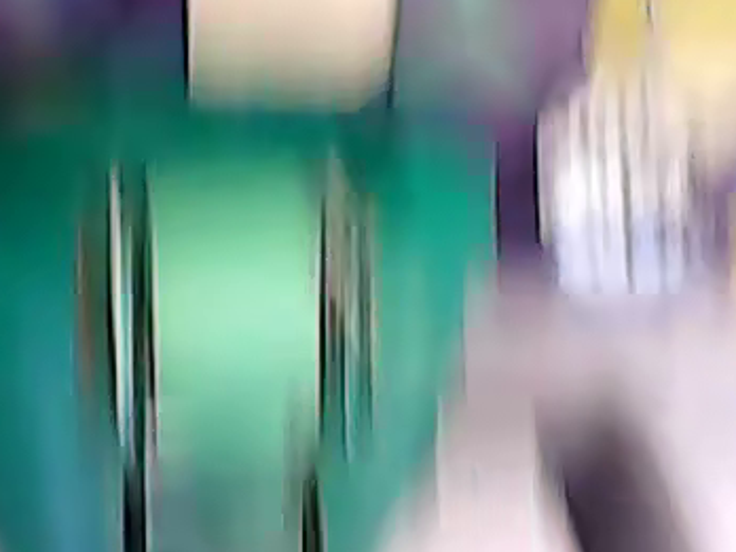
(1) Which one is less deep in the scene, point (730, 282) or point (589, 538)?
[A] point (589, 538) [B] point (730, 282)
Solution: A
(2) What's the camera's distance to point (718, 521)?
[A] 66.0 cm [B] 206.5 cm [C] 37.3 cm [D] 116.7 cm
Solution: C
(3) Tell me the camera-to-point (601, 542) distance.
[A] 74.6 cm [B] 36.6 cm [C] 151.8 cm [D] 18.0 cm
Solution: B
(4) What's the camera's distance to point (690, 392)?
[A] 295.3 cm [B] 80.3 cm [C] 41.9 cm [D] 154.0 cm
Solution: C
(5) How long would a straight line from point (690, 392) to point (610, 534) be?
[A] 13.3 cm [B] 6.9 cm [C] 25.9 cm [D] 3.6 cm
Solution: B
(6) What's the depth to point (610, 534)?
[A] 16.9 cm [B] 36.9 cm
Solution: B
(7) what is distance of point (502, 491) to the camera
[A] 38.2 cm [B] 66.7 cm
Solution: A
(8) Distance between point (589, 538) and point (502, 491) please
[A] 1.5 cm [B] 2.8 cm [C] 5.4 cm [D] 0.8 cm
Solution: B
